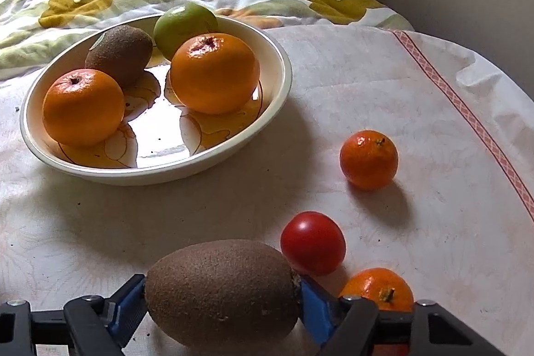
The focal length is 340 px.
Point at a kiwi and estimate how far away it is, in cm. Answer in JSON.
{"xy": [217, 293], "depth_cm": 11.1}
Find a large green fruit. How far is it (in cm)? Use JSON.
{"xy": [179, 24], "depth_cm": 24.0}
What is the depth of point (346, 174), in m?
0.197
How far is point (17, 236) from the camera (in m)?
0.193
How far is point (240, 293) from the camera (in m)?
0.111
